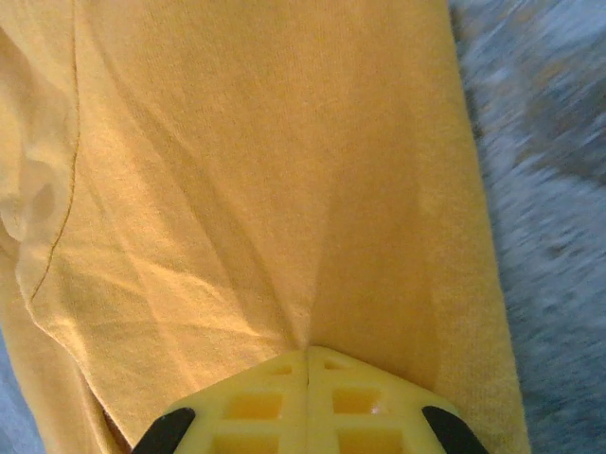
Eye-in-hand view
pixel (181, 231) to pixel (556, 342) depth separation: 4.8 cm
depth of pixel (137, 142): 12.1 cm
depth at pixel (329, 36): 8.2 cm
pixel (383, 382) → pixel (556, 342) length: 3.3 cm
